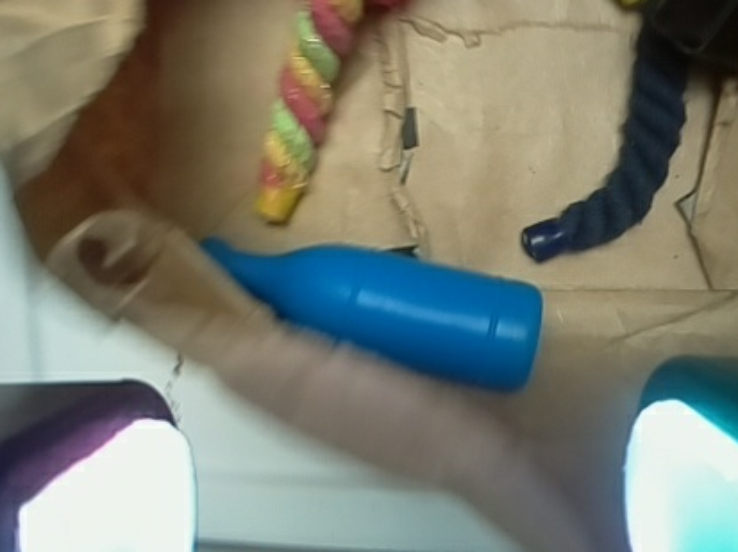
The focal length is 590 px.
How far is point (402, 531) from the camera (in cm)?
20.6
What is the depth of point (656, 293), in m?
0.194
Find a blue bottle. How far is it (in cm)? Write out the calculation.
Location: (451, 324)
Edge pixels: (359, 345), (379, 252)
Size in pixels = √((379 − 359)² + (345 − 252)²) = 95 px
True size ≈ 2.8 cm
Distance = focal length × true size / size in pixels = 590 × 2.8 / 95 = 17.4 cm
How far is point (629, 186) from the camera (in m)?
0.189
